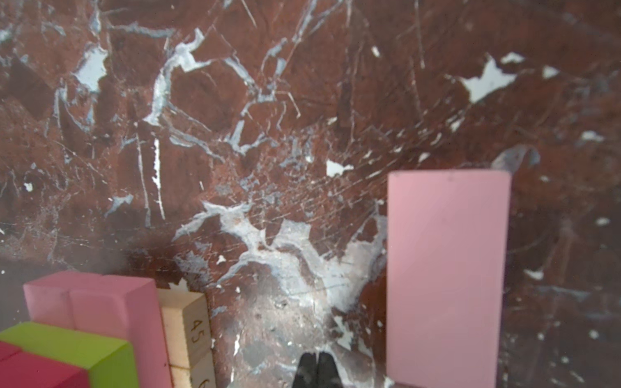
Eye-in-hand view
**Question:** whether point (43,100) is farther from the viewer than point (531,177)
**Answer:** Yes

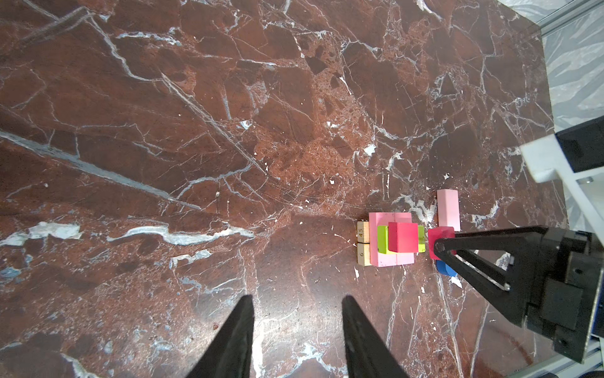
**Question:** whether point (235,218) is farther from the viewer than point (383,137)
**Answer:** No

